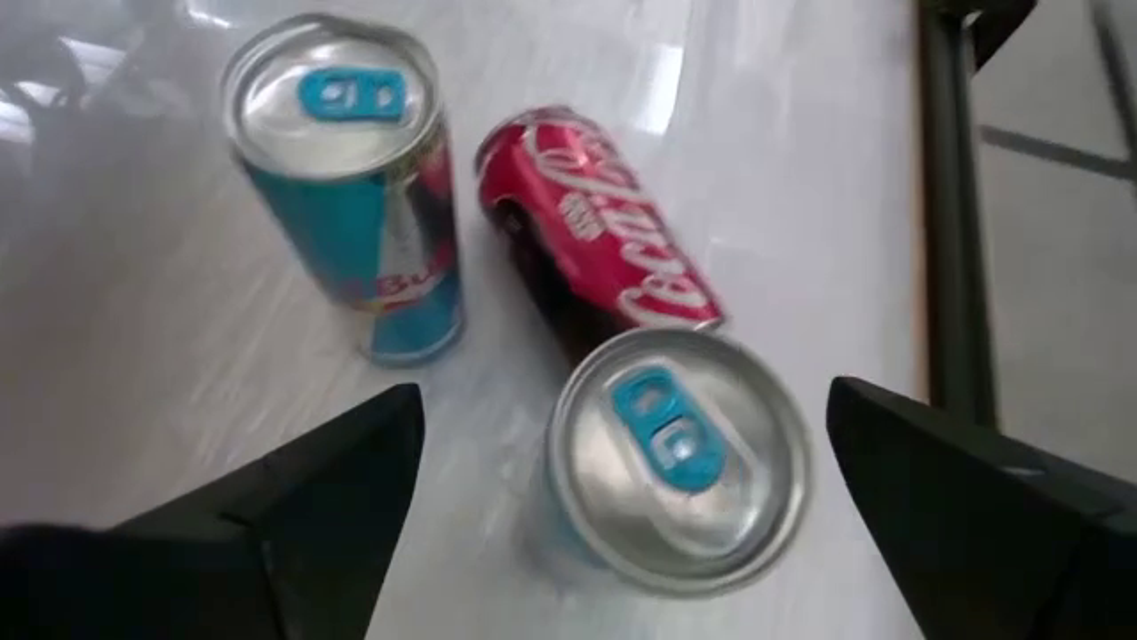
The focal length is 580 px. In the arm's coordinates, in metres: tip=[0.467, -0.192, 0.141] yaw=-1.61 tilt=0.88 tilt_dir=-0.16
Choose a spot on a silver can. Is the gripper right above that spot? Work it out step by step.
Silver can: pixel (672, 470)
Spot straight below the gripper: (620, 422)
Gap right in the image ≈ 0.009 m
Gap up in the image ≈ -0.010 m
Image right, in the arm's axes = (cos(yaw), sin(yaw)) = (cos(-1.61), sin(-1.61)) = (-0.039, -0.999)
Image up, in the arm's axes = (-sin(yaw), cos(yaw)) = (0.999, -0.039)
Move = gap right * image right + gap up * image up = 0.009 * (-0.039, -0.999) + (-0.010) * (0.999, -0.039) = (-0.010, -0.009) m
Goal = tip + move = (0.467, -0.192) + (-0.010, -0.009) = (0.457, -0.201) m
Length of the move = sqrt((-0.010)^2 + (-0.009)^2) = 0.013 m
Lined up (within 0.02 m)? 0.013 < 0.02, so yes
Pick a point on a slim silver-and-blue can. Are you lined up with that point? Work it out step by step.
Slim silver-and-blue can: pixel (333, 100)
Spot straight below the gripper: (620, 422)
Gap right in the image ≈ -0.068 m
Gap up in the image ≈ 0.073 m
Image right, in the arm's axes = (cos(yaw), sin(yaw)) = (cos(-1.61), sin(-1.61)) = (-0.039, -0.999)
Image up, in the arm's axes = (-sin(yaw), cos(yaw)) = (0.999, -0.039)
Move = gap right * image right + gap up * image up = -0.068 * (-0.039, -0.999) + 0.073 * (0.999, -0.039) = (0.076, 0.065) m
Goal = tip + move = (0.467, -0.192) + (0.076, 0.065) = (0.543, -0.127) m
Length of the move = sqrt(0.076^2 + 0.065^2) = 0.100 m
Lined up (within 0.02 m)? 0.100 >= 0.02, so no
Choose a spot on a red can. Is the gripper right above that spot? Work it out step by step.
Red can: pixel (613, 281)
Spot straight below the gripper: (620, 422)
Gap right in the image ≈ 0.014 m
Gap up in the image ≈ 0.074 m
Image right, in the arm's axes = (cos(yaw), sin(yaw)) = (cos(-1.61), sin(-1.61)) = (-0.039, -0.999)
Image up, in the arm's axes = (-sin(yaw), cos(yaw)) = (0.999, -0.039)
Move = gap right * image right + gap up * image up = 0.014 * (-0.039, -0.999) + 0.074 * (0.999, -0.039) = (0.073, -0.017) m
Goal = tip + move = (0.467, -0.192) + (0.073, -0.017) = (0.540, -0.209) m
Length of the move = sqrt(0.073^2 + (-0.017)^2) = 0.075 m
Lined up (within 0.02 m)? 0.075 >= 0.02, so no
